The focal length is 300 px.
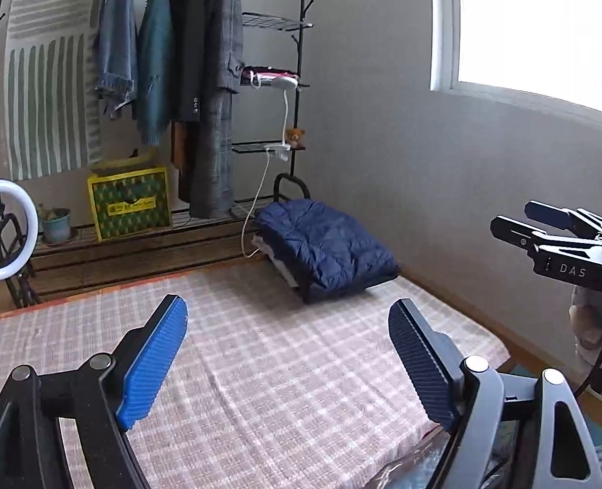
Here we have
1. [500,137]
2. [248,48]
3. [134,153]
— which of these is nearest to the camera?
[500,137]

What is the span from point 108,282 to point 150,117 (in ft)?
2.423

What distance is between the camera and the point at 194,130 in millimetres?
1018

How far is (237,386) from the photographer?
18.34 inches

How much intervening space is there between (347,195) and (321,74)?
775 mm

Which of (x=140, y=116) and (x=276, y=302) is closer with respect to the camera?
(x=276, y=302)

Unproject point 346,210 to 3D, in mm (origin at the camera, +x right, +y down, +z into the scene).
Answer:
(272, -201, 1774)

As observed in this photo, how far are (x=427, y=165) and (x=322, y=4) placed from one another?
1.236m

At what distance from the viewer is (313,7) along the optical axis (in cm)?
152.3

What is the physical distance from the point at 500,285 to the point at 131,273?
1581 mm

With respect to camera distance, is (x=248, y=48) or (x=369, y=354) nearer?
(x=369, y=354)

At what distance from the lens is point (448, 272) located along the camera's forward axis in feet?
4.153

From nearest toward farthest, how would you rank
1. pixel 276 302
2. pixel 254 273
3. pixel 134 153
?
1. pixel 276 302
2. pixel 254 273
3. pixel 134 153

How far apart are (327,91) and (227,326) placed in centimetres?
155.2

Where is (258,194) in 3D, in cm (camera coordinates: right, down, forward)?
(-25.7, -29.7, 178.9)

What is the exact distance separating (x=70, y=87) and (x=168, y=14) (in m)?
0.455

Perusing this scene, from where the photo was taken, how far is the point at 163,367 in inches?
3.75

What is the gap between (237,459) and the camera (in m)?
0.343

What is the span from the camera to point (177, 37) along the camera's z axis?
75.9 centimetres

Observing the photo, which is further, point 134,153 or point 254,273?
point 134,153

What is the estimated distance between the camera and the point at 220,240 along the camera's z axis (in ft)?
5.135

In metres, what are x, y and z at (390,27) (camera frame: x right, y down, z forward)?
(0.459, -1.047, 1.161)

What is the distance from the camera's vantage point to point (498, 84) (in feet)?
3.013
